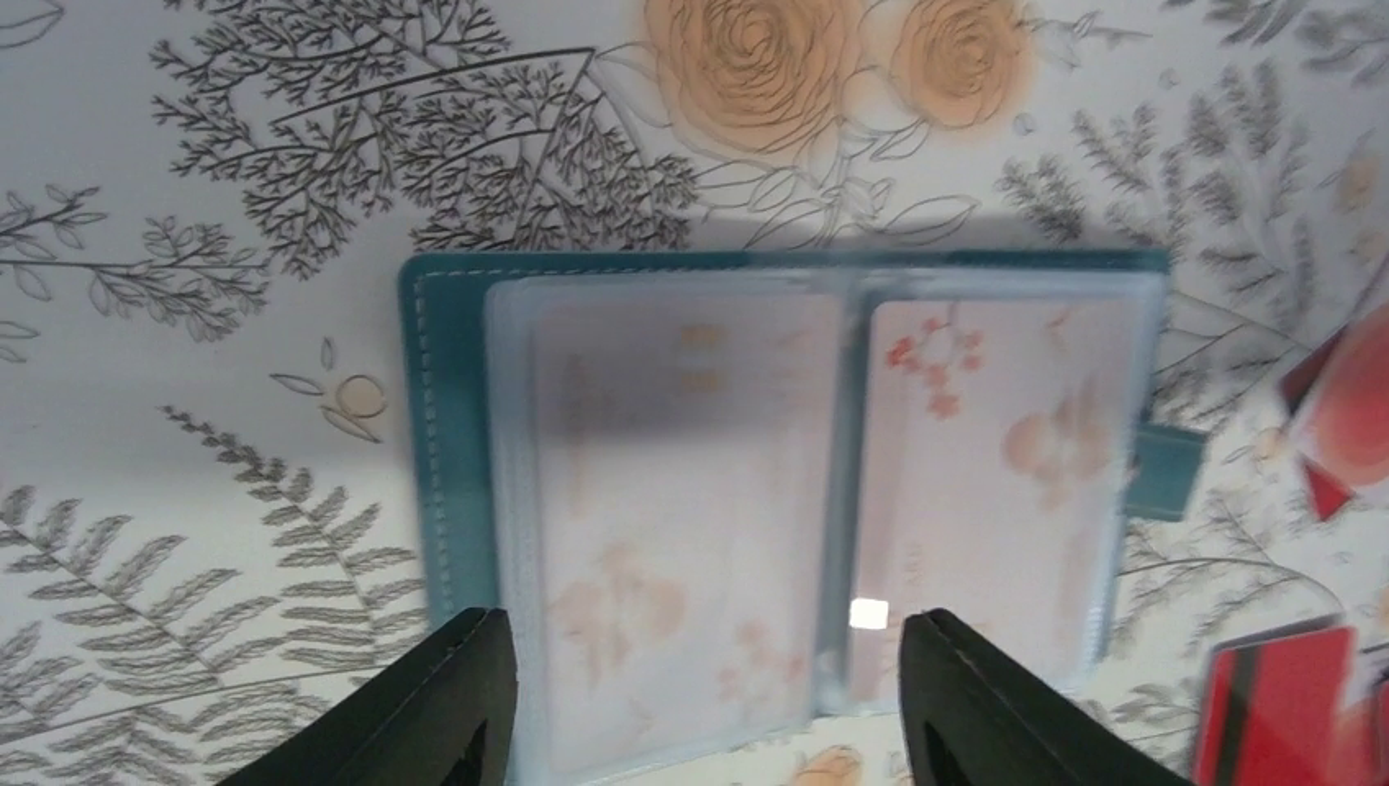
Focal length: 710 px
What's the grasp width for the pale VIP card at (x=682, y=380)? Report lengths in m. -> 0.054
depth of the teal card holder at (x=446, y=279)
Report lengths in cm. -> 11.6
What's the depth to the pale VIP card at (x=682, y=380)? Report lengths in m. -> 0.133
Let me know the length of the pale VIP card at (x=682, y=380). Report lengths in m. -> 0.090
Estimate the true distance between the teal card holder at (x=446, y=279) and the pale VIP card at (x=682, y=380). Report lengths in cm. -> 4.5
